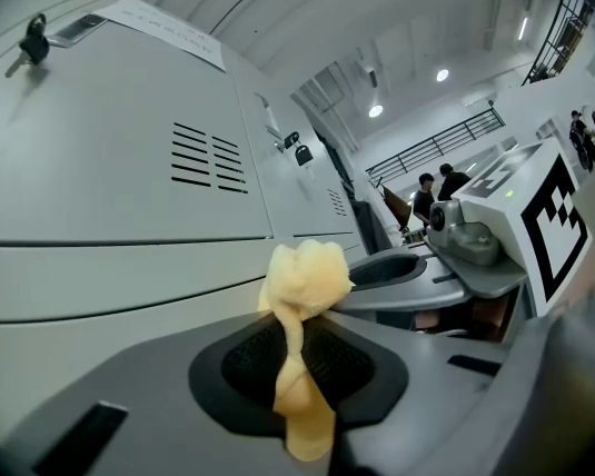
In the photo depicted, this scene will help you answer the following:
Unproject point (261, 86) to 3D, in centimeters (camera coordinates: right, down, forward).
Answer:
(-7.4, -32.4, 27.6)

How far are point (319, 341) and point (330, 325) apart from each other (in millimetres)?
14

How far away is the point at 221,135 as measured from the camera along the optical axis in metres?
0.139

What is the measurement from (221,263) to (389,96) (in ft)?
18.777

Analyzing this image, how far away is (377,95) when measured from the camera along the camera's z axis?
3.368 m

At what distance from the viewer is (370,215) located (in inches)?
42.40

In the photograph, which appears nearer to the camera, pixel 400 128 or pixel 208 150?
pixel 208 150

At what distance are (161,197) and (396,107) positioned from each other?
19.825 feet

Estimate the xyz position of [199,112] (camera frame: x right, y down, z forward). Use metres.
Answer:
(-0.094, -0.120, 0.122)

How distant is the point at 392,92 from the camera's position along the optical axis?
330.0cm

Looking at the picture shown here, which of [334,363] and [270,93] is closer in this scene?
[334,363]

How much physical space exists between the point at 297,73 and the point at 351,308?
1533 millimetres

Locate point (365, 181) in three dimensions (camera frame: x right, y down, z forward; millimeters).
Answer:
(528, -431, 1211)

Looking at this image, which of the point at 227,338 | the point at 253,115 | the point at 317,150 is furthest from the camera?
the point at 317,150

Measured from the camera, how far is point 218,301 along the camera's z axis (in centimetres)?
9.3

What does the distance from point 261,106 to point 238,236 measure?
0.254m

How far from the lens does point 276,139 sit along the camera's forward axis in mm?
232

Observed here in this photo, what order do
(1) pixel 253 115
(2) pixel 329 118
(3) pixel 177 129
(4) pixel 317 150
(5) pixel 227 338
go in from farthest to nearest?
(2) pixel 329 118 > (4) pixel 317 150 > (1) pixel 253 115 > (3) pixel 177 129 > (5) pixel 227 338

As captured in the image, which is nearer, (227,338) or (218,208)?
(227,338)

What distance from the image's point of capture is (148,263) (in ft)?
0.221

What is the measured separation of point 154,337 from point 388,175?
19.609 feet

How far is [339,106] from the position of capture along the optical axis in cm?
355.9

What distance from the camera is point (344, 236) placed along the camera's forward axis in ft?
1.048
